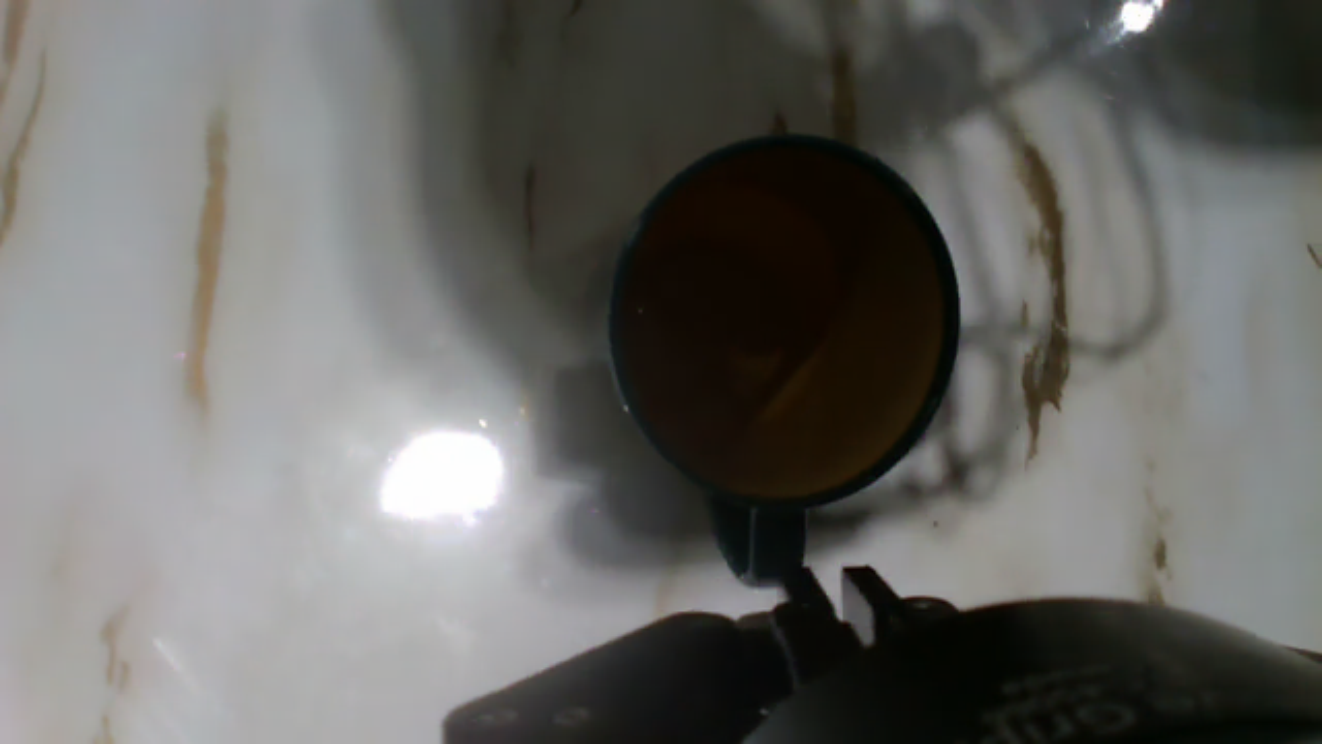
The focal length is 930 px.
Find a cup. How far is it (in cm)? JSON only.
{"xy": [788, 292], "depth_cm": 30.5}
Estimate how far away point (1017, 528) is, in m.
0.332
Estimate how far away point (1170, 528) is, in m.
0.343
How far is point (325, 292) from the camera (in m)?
0.287
